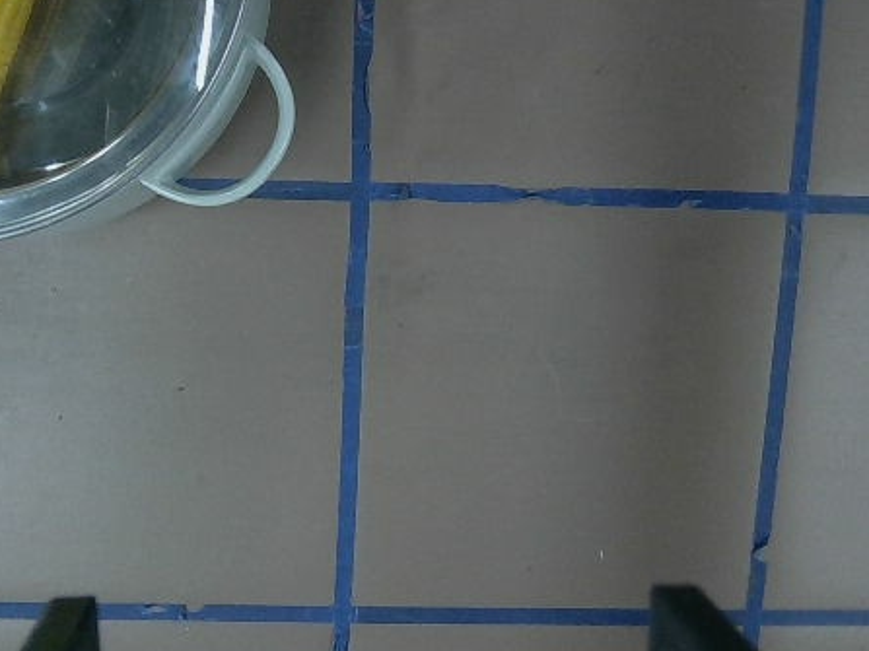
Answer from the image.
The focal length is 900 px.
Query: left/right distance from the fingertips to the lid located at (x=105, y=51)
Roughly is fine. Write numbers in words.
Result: one hundred five millimetres left
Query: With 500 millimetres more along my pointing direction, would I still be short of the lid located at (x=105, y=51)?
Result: no
